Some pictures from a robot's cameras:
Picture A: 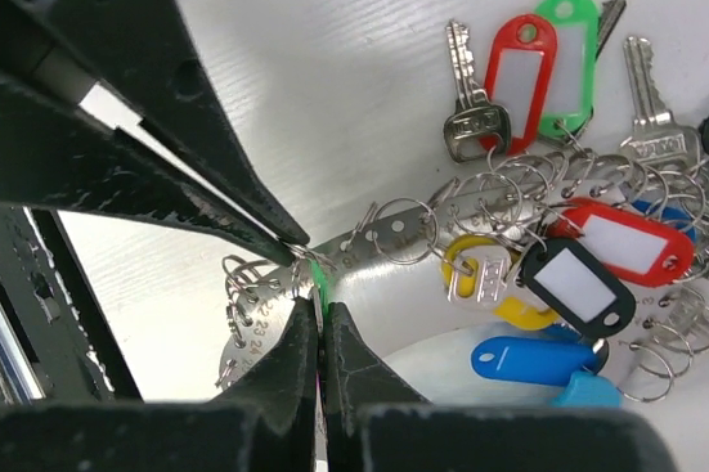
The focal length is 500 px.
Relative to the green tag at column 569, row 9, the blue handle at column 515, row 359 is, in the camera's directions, 0.01 meters left, 0.13 meters down and 0.02 meters forward.
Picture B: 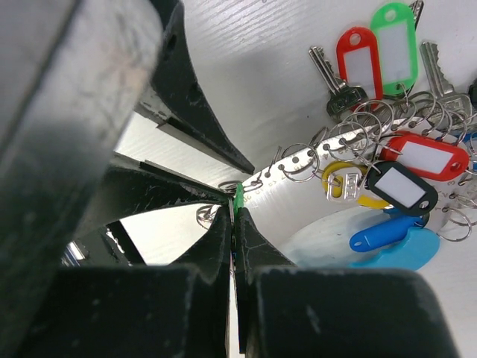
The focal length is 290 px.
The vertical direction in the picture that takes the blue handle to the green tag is up.
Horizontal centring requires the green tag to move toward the left.
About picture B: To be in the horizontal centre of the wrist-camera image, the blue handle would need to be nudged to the left.
